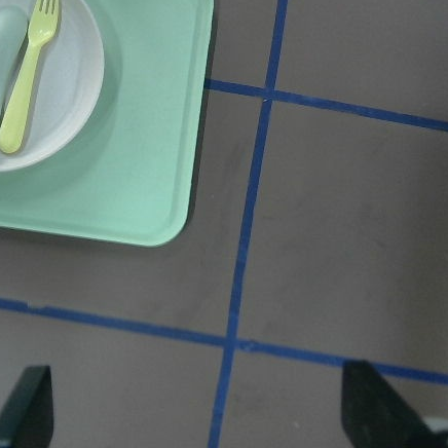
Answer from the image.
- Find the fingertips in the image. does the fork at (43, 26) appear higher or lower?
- The fork at (43, 26) is higher in the image.
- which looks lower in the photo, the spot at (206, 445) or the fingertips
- In the photo, the spot at (206, 445) appears lower than the fingertips.
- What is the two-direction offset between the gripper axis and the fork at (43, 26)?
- Move 0.122 m to the left and 0.193 m up.
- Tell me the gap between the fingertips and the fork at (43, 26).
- Estimated at 0.381 m.
